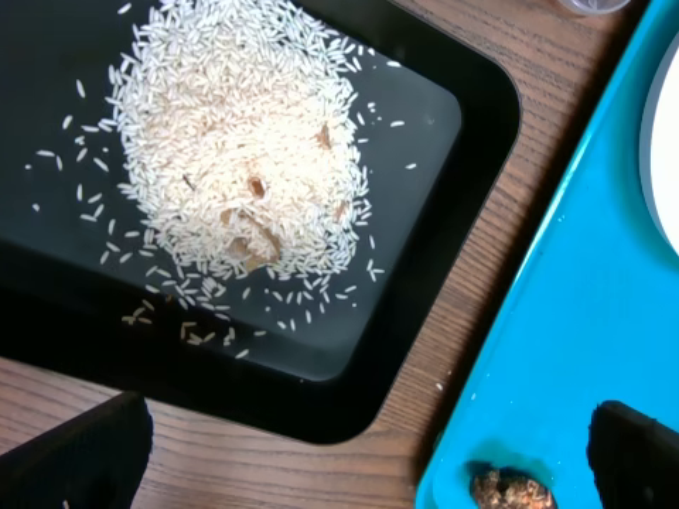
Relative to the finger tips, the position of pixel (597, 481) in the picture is lower.
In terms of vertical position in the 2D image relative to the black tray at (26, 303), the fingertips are further down.
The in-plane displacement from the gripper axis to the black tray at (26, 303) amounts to 157 millimetres to the left and 39 millimetres down.
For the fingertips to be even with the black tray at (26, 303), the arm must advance 105 millimetres.
